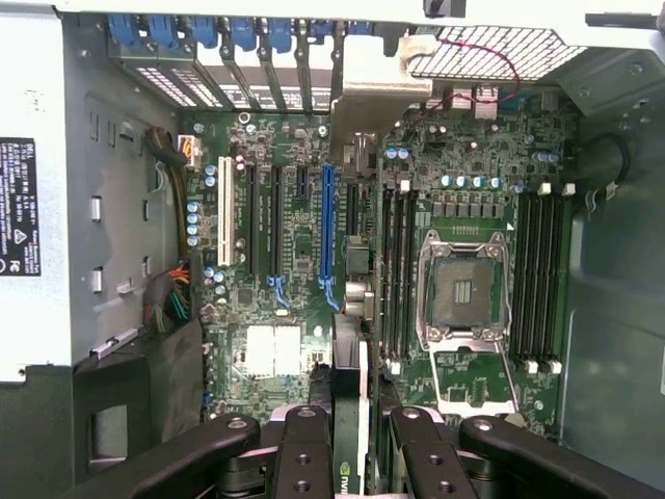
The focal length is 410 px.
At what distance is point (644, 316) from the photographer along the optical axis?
0.864 feet

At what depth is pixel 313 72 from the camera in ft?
0.80

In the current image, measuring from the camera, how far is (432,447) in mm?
88

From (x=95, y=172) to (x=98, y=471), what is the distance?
0.16 metres

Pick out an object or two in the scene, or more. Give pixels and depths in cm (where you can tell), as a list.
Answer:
- gpu (345, 474)
- green motherboard (301, 240): 33.9 cm
- square silver processor socket (461, 291): 34.6 cm

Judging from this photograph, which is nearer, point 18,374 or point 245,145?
point 18,374

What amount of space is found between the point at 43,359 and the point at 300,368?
194 millimetres

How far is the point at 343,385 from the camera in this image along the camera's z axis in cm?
12.7

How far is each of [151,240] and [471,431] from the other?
0.26m

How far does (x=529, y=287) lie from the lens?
343 mm

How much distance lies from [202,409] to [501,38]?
346 millimetres

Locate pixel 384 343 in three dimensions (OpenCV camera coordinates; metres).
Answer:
(0.045, 0.076, 0.347)

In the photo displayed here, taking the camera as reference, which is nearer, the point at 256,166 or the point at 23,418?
the point at 23,418

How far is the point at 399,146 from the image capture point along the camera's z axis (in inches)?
13.22

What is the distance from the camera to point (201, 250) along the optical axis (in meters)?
0.34

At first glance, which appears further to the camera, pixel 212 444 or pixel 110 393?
pixel 110 393

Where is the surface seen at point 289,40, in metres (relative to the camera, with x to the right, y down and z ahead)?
(-0.022, -0.112, 0.213)

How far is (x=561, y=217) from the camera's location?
1.111 feet
